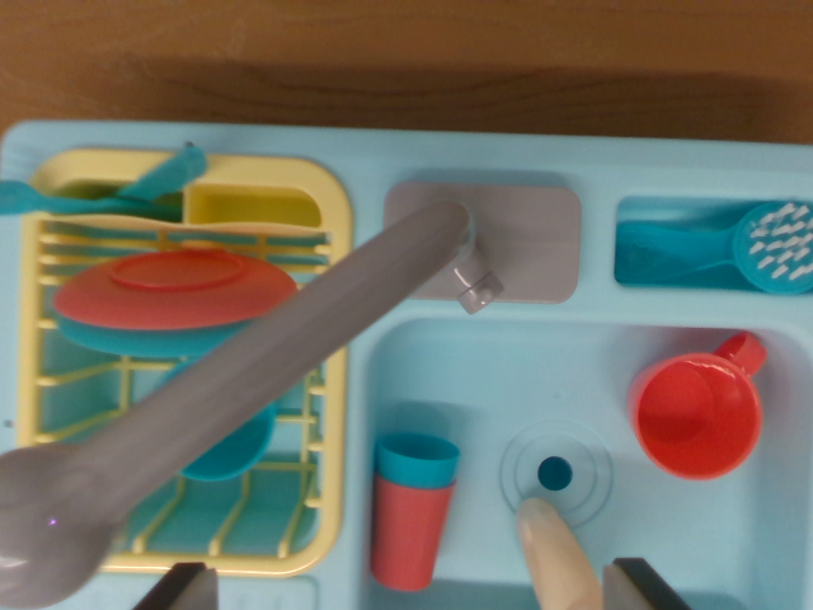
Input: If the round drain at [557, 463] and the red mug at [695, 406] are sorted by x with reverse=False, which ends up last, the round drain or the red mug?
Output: The red mug.
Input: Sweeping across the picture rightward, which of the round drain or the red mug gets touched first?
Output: The round drain.
